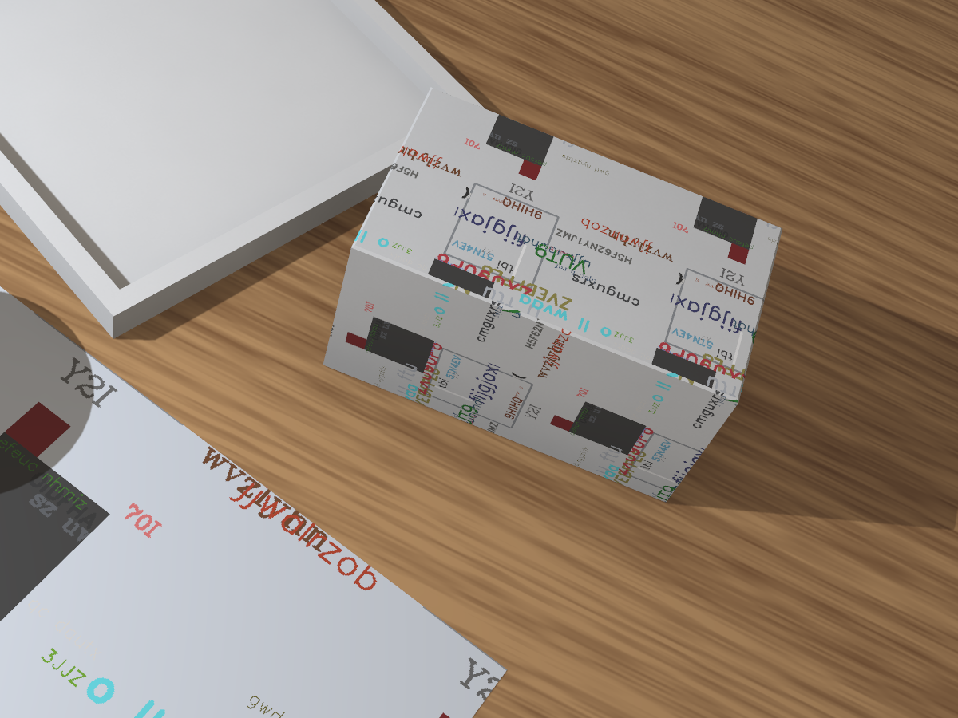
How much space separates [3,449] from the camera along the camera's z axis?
0.438 m

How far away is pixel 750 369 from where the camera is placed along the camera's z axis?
520 millimetres

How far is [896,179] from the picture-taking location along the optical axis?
0.592 m

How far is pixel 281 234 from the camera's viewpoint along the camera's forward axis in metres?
0.497

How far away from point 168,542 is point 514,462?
0.118 meters

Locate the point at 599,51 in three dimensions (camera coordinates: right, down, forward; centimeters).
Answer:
(5.1, -13.0, 59.4)

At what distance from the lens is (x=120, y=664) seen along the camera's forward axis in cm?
41.0

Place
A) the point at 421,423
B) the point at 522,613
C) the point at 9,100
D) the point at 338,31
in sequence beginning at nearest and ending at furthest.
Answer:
the point at 522,613
the point at 421,423
the point at 9,100
the point at 338,31

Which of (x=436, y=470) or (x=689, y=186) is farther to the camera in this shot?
(x=689, y=186)

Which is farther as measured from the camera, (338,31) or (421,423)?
(338,31)

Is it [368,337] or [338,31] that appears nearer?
[368,337]

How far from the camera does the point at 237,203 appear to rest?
50.6 centimetres

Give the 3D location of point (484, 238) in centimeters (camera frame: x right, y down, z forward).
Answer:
(0.2, -3.7, 43.7)

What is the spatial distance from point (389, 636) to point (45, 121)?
22.6 centimetres

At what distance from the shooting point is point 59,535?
0.427 m

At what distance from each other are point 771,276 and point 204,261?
0.218 metres

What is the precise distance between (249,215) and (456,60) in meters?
0.122

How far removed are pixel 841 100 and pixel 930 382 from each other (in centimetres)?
14.3

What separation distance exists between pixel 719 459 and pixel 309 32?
23.3 centimetres

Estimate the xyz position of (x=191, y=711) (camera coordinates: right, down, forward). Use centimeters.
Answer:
(-8.3, 10.2, 40.8)

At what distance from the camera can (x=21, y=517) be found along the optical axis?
1.403 ft

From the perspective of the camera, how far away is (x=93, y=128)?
51.0 centimetres

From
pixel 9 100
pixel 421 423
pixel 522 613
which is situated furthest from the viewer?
pixel 9 100
